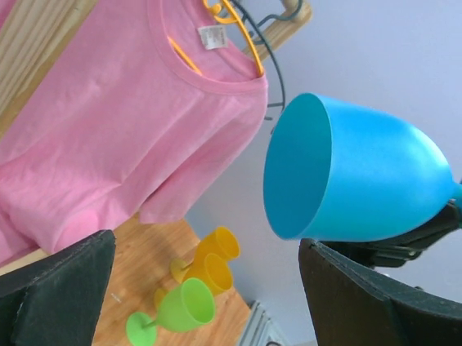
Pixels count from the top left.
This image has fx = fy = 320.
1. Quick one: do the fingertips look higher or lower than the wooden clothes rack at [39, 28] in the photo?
Lower
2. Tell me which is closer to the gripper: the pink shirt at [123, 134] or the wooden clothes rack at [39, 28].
The wooden clothes rack
